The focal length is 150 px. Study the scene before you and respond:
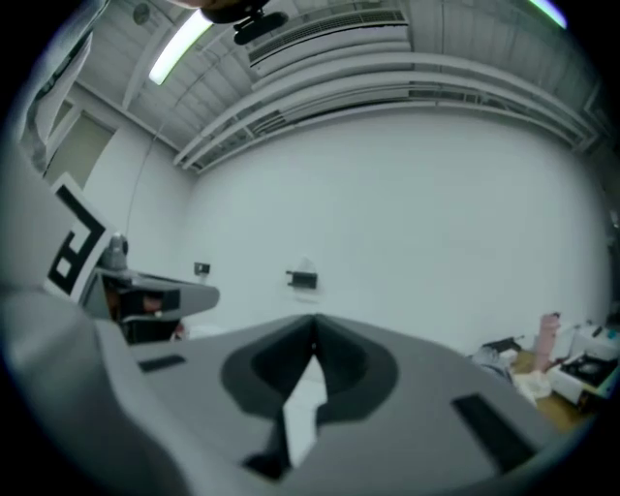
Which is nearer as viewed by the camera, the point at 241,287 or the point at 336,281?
the point at 336,281

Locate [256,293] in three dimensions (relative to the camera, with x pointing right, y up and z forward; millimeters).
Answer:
(-421, -373, 1013)

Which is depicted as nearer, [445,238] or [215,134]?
[445,238]

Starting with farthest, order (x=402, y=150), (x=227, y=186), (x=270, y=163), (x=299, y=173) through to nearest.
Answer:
(x=227, y=186), (x=270, y=163), (x=299, y=173), (x=402, y=150)

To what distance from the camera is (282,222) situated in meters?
1.084

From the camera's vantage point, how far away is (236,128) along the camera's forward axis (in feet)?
4.246

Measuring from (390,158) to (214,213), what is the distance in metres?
1.864

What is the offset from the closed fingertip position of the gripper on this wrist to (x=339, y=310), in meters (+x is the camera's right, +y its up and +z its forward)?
(0.159, -0.331, 0.670)

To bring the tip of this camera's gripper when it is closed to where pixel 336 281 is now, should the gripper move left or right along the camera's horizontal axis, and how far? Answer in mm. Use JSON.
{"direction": "right", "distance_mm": 146}

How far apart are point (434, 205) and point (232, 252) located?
5.142ft

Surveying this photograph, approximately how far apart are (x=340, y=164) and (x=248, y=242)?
97.7 cm

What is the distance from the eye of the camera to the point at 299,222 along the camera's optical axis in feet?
3.359

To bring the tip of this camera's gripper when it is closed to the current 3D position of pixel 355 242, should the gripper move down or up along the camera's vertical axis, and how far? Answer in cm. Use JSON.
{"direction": "up", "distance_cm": 5.5}

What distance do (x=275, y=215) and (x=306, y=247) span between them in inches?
15.57

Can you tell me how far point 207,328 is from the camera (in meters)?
0.782

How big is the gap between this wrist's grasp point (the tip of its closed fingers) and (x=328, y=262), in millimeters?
775

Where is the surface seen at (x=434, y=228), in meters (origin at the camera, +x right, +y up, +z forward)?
(0.694, 0.085, 0.688)

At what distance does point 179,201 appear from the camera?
6.305ft

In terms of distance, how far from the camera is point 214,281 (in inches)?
48.42

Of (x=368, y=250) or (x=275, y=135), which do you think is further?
(x=275, y=135)

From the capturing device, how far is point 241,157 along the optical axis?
5.407 ft

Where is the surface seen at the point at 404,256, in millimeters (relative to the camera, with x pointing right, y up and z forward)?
(503, -73, 721)

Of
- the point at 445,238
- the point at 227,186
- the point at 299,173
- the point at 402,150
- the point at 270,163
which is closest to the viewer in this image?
the point at 445,238

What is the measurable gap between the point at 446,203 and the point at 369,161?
59.4 cm

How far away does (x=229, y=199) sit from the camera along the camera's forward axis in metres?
1.471

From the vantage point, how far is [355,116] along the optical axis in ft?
3.700

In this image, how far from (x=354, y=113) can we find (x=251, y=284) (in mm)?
1839
